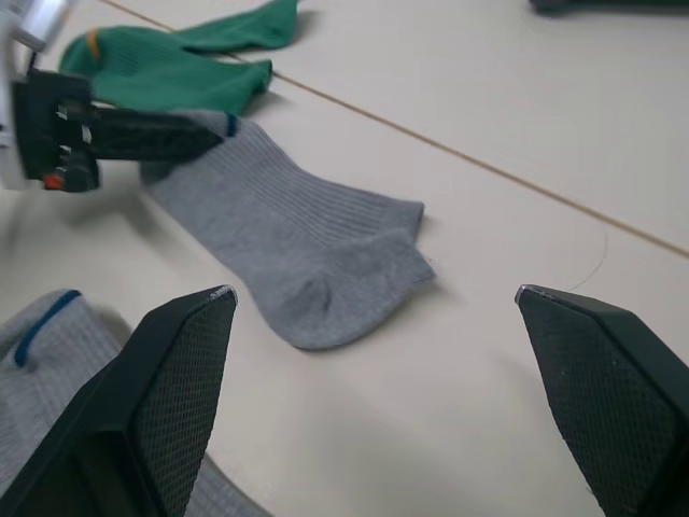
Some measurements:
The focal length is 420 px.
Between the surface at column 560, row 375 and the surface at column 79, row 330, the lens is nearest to the surface at column 560, row 375.
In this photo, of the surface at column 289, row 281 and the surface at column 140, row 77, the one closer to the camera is the surface at column 289, row 281.
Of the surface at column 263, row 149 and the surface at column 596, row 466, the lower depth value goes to the surface at column 596, row 466.
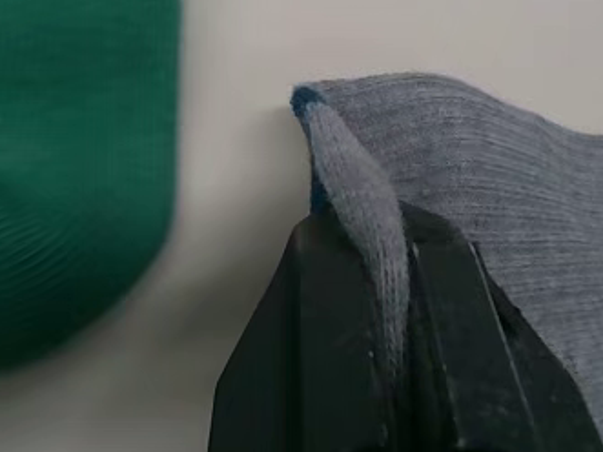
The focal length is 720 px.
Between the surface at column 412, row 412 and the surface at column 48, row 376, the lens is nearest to the surface at column 412, row 412.
